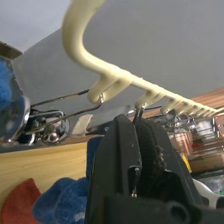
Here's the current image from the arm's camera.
- how far away is the clip @ (136, 114) from the camera in this shot
- ~10.3cm.
- quick q: the surface at (152, 164) under 5.1cm from the cam?
- No.
- The surface at (32, 192) and the surface at (135, 153): which is further from the camera?
- The surface at (32, 192).
- Depth to the surface at (171, 155), please.
- ~6.6cm.
